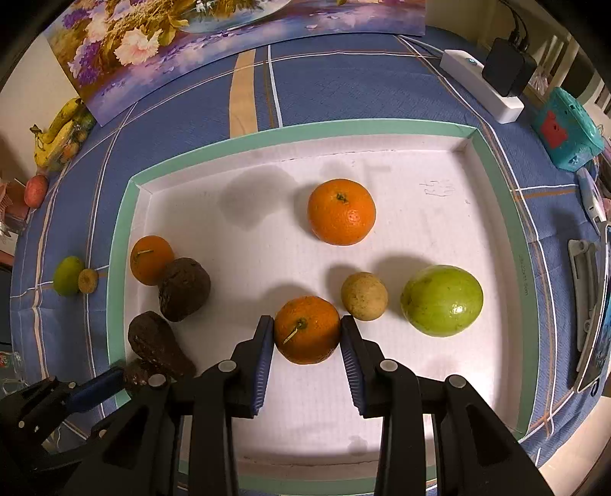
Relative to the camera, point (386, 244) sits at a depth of 5.5 inches.
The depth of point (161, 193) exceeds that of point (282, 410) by 2.0 inches.
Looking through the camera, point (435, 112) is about 6.3 inches away.
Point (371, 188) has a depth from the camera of 5.9 inches.
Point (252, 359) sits 3.3 inches from the camera.
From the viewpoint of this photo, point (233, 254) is 6.0 inches away.
